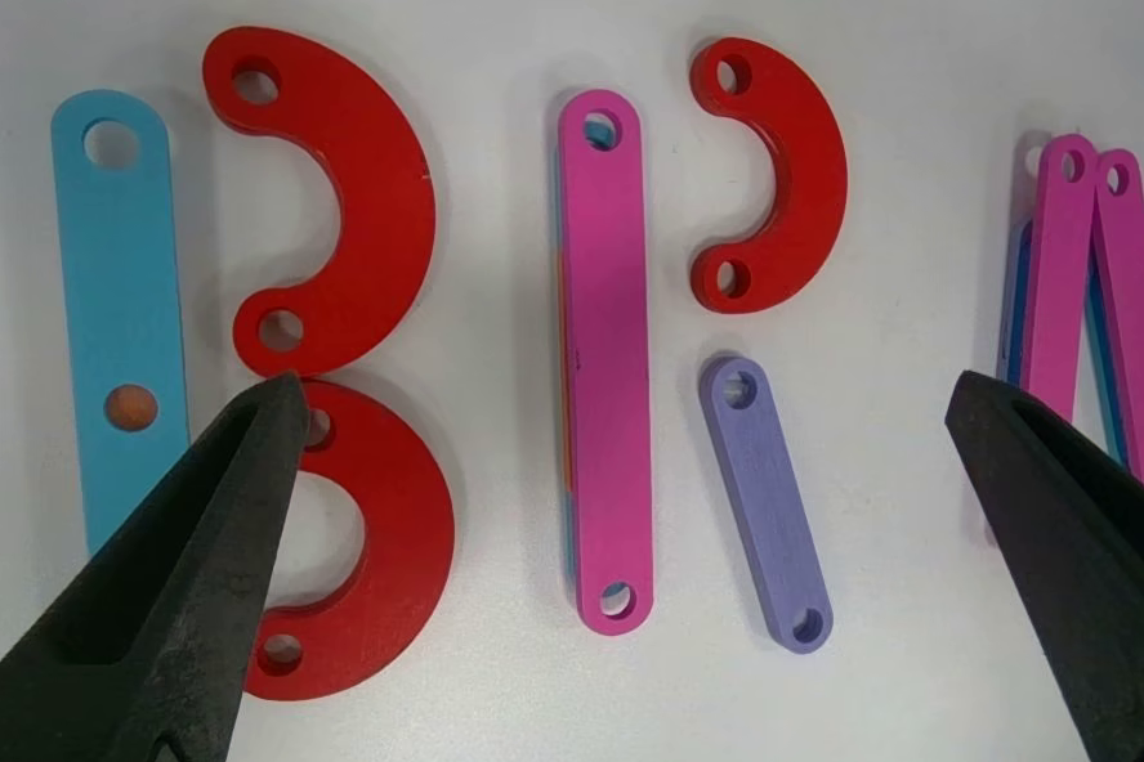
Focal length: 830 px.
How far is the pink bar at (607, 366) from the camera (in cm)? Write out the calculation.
Real size ≈ 13.2 cm
Opposite edges: (598, 90), (616, 633)
Apparent size = √((616 − 598)² + (633 − 90)²) = 543 px
Distance from the camera = focal length × real size / apparent size = 830 × 13.2 / 543 = 20.2 cm
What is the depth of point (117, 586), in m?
0.080
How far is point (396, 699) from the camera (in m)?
0.201
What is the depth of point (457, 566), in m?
0.203
